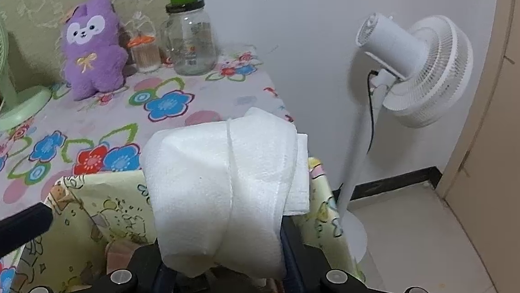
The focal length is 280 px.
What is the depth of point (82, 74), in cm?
48.4
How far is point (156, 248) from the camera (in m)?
0.10
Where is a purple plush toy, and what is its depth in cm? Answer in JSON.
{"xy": [94, 54], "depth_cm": 48.0}
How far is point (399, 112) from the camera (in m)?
0.54
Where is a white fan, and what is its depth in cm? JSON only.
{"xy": [424, 75], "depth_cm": 47.1}
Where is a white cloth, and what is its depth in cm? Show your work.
Location: (221, 182)
Edges: (222, 122), (229, 267)
Size in pixels = sqrt((229 - 222)**2 + (267 - 122)**2) = 145 px
Actual size ~ 5.7 cm
Distance = focal length * actual size / size in pixels = 280 * 5.7 / 145 = 11.0 cm
